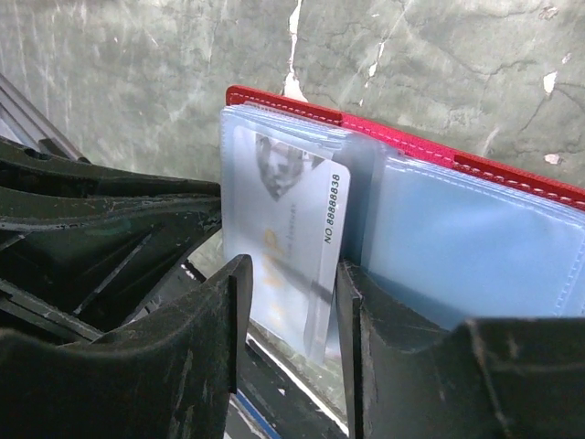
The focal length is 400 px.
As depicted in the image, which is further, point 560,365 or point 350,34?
point 350,34

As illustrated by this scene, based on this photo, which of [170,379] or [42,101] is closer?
[170,379]

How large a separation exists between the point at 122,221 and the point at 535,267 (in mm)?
143

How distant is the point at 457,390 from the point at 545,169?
7.9 cm

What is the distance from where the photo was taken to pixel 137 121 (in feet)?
0.83

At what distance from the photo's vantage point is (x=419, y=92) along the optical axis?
112mm

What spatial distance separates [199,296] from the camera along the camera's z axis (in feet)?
0.34

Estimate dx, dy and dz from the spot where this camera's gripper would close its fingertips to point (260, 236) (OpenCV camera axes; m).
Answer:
(-0.013, -0.011, 0.009)

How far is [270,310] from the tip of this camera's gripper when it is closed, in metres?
0.03

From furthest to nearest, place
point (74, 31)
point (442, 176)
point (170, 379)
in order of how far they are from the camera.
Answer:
point (74, 31) > point (442, 176) > point (170, 379)

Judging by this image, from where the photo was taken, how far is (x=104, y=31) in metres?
0.25

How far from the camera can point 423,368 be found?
4.4 centimetres

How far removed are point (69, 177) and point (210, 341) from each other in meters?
0.11

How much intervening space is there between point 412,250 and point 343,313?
27mm

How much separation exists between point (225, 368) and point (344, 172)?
0.211 feet

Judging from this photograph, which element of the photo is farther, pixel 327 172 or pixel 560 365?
pixel 327 172

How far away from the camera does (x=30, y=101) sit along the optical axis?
1.419 feet

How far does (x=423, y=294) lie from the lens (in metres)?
0.12

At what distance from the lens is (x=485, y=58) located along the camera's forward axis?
0.10 m

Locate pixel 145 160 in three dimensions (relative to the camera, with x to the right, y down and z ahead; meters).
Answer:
(-0.095, -0.038, 0.262)

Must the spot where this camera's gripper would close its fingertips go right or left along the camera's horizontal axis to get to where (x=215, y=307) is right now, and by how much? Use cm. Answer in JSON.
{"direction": "left", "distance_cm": 1.9}

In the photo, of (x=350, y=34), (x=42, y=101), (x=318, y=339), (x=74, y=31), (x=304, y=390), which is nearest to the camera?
(x=350, y=34)

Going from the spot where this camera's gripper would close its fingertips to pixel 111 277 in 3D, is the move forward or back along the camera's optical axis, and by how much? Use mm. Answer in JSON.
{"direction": "forward", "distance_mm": 21}

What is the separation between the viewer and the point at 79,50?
11.33 inches

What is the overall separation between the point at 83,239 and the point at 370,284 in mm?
112

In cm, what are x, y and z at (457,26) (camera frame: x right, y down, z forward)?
(4.2, -4.9, 9.9)

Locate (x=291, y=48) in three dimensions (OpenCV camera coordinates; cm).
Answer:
(0.0, -6.1, 14.2)
